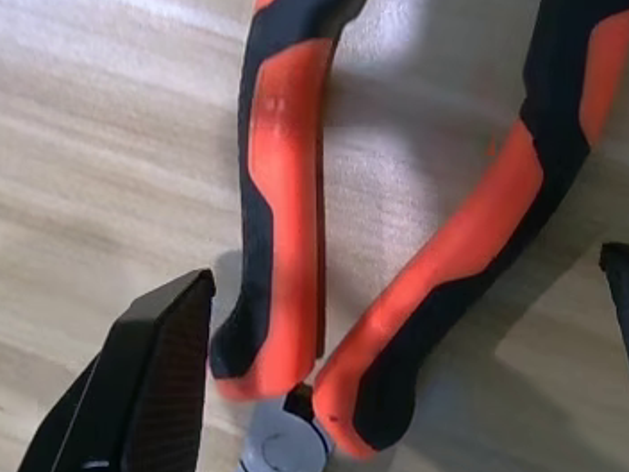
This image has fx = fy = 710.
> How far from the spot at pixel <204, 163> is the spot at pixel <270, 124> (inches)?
1.0 in
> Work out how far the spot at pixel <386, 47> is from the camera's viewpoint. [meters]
0.134 m
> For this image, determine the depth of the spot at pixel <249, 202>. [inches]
5.2 in
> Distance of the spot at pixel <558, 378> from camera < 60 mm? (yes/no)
no
